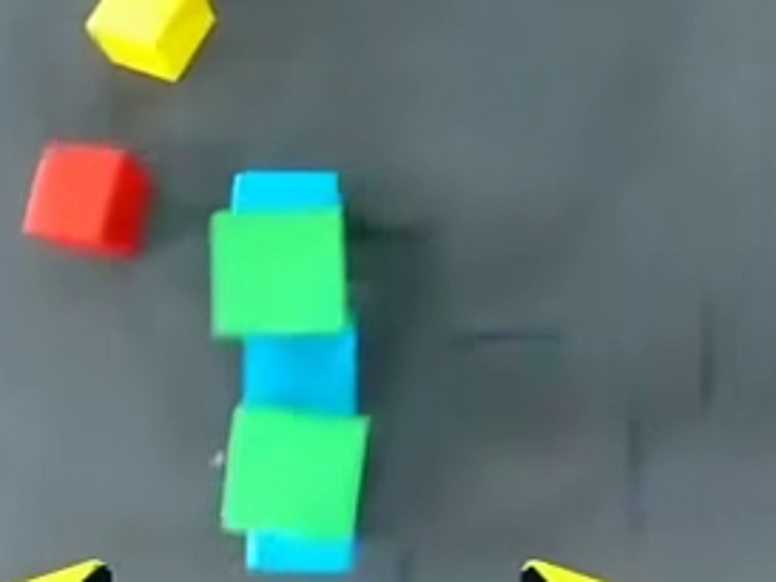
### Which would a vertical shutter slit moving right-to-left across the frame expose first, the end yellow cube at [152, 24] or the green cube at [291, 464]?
the green cube

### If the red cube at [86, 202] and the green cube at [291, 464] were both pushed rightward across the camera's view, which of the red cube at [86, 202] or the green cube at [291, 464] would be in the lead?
the green cube

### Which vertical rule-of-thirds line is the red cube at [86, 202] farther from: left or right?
right

